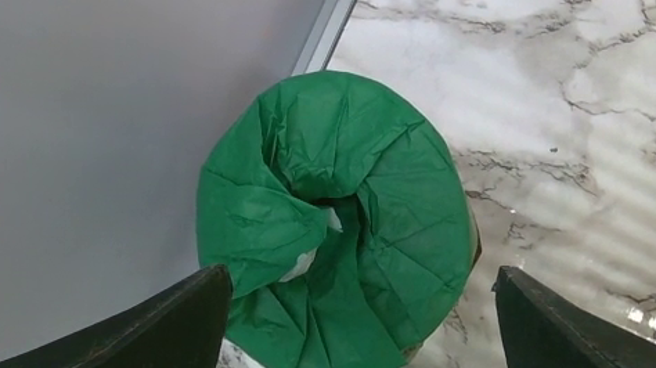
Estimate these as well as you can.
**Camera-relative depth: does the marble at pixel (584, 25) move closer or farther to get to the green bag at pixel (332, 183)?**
Closer.

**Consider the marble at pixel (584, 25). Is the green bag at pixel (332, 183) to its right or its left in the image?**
Left.

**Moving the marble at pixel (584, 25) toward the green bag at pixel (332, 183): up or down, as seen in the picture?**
Down.

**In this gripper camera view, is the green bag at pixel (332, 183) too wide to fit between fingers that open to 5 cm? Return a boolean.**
True

